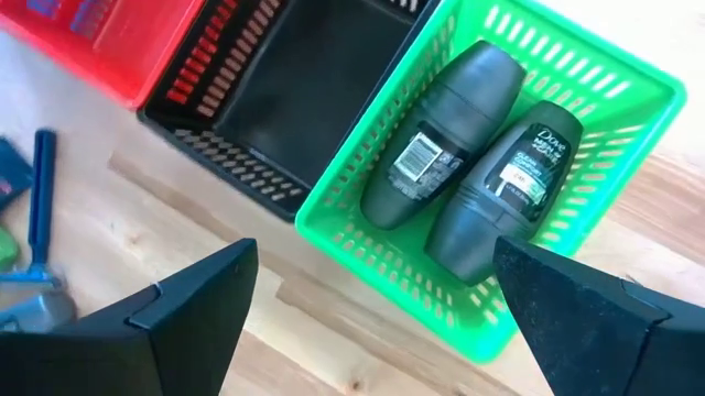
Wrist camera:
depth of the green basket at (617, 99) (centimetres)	18
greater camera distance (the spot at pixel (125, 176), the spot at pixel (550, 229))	spot at pixel (125, 176)
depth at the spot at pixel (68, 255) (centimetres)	26
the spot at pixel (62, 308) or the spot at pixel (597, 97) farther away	spot at pixel (62, 308)
